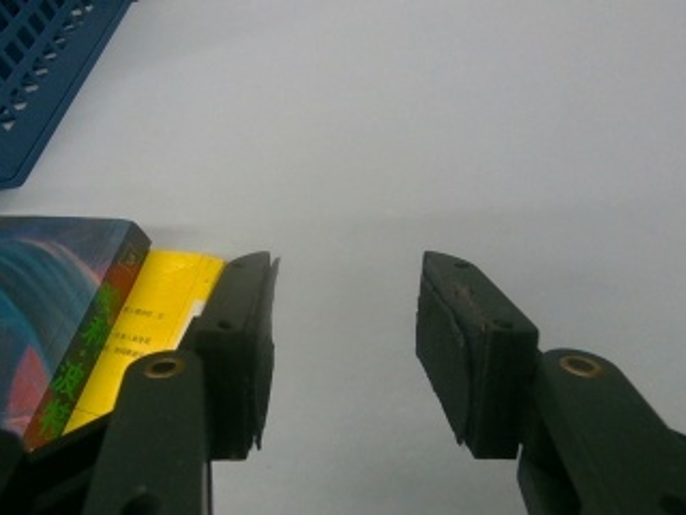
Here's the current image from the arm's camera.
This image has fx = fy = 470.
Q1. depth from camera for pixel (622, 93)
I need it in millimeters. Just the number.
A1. 213

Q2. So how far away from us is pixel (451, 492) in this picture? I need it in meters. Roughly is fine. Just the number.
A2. 0.14

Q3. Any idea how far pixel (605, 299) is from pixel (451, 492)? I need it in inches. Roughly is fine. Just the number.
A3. 3

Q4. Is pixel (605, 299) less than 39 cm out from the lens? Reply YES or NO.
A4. YES

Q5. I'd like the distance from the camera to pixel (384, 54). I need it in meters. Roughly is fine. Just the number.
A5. 0.27

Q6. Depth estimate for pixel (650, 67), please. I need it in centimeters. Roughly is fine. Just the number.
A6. 22

